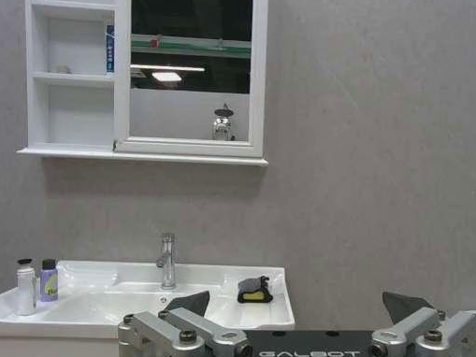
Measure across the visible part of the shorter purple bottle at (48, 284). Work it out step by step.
True size ~ 12.6 cm
Edges: (48, 259), (48, 301)
Size in pixels = 301 - 259 = 42 px
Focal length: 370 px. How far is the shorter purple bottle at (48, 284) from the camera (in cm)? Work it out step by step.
Depth = focal length * true size / size in pixels = 370 * 12.6 / 42 = 111.0 cm
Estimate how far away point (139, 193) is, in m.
1.28
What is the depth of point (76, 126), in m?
1.25
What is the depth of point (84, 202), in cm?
127.6
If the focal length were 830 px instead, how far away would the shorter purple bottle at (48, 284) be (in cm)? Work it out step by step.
Depth = focal length * true size / size in pixels = 830 * 12.6 / 42 = 249.0 cm
